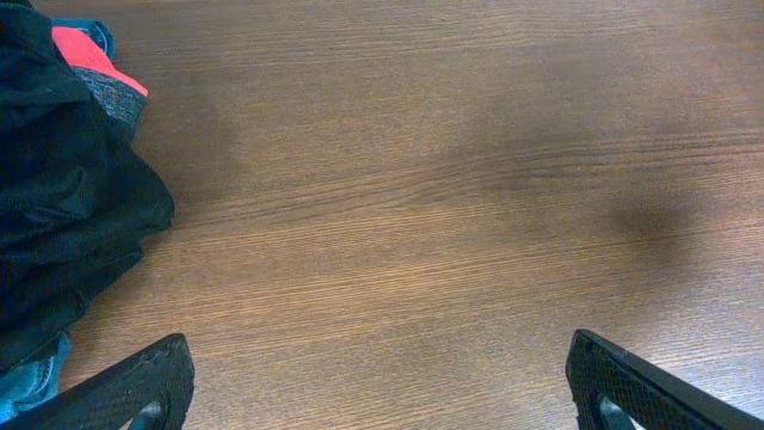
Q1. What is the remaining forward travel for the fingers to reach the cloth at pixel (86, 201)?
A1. 14.2 centimeters

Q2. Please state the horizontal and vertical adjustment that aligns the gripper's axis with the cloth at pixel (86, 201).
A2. left 18.0 centimeters, down 2.2 centimeters

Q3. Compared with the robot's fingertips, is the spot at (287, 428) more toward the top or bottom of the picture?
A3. bottom

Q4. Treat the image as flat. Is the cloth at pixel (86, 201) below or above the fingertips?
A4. above

